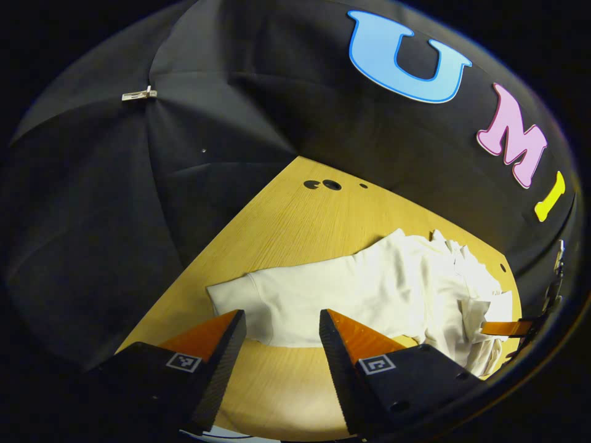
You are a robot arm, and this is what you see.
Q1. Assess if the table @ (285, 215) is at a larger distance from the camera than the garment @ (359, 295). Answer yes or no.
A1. yes

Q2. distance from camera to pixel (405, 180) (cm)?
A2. Roughly 57.5 cm.

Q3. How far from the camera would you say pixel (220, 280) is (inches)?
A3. 9.3 in from the camera.

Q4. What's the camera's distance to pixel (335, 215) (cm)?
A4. The depth is 44.4 cm.

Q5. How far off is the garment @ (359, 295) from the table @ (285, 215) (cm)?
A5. It comes to 22.3 cm.

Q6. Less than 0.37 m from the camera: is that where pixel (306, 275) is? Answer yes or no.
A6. yes

